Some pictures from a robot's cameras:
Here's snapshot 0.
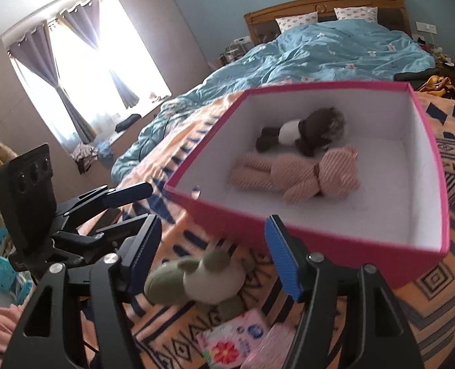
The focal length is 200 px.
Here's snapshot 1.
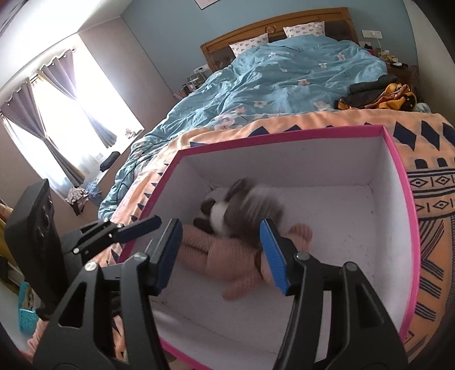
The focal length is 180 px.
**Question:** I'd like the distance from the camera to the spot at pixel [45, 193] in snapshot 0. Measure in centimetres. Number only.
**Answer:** 13.8

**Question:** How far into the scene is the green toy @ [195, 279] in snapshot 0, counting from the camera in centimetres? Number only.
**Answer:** 19.3

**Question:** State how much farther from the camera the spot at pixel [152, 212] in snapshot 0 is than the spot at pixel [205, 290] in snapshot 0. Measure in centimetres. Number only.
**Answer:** 18.1

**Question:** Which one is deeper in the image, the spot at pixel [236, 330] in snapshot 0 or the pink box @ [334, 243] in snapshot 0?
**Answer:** spot at pixel [236, 330] in snapshot 0

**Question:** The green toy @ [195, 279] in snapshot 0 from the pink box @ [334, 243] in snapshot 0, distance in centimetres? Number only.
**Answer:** 14.2

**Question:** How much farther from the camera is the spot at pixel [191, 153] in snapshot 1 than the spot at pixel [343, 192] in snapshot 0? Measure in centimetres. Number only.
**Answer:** 6.7

